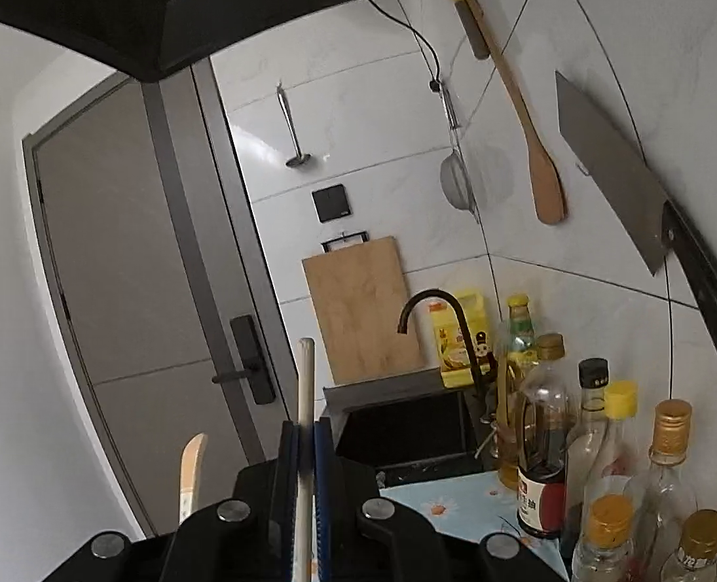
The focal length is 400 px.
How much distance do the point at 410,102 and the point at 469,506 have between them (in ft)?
3.146

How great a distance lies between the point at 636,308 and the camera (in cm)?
30.8

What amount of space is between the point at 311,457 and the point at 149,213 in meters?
1.282

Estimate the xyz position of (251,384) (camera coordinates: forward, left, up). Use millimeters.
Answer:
(1185, 327, -288)

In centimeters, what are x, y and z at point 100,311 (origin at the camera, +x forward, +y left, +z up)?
(123.8, 92.5, -5.6)

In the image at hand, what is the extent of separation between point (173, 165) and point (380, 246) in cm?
69.7

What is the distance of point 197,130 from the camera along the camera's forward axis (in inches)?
43.62

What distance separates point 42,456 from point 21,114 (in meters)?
1.457

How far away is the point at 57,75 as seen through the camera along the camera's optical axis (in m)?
1.123

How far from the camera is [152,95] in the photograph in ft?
3.636

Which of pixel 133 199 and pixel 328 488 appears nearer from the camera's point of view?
pixel 328 488

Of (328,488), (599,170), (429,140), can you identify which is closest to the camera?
(328,488)

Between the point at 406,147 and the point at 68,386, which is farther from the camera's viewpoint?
the point at 68,386

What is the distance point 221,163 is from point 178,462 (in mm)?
1072

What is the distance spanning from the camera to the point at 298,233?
109.7cm

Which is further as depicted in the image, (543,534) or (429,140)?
(429,140)

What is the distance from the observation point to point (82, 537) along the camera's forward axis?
1078 mm

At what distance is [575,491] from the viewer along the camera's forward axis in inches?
13.65

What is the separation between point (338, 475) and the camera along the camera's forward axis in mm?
89

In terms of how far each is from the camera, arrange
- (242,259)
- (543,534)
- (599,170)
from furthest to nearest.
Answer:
(242,259) → (543,534) → (599,170)

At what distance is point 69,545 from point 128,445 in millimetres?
512

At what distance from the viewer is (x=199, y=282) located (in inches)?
46.39

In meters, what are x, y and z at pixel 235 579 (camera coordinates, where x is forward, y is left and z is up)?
(0.060, 0.022, -0.055)
